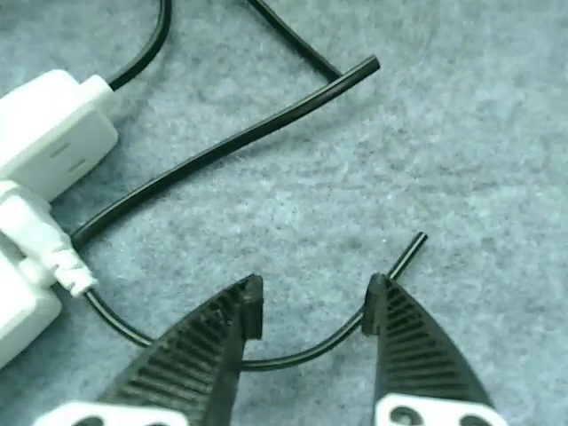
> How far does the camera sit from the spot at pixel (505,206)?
Its depth is about 13.9 centimeters.
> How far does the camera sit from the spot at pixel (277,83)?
Its depth is about 15.0 centimeters.
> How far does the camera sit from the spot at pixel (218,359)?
Its depth is about 8.5 centimeters.
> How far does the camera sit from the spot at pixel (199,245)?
Its depth is about 13.8 centimeters.
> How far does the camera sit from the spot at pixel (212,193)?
Its depth is about 14.2 centimeters.
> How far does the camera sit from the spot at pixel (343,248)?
Its depth is about 13.7 centimeters.
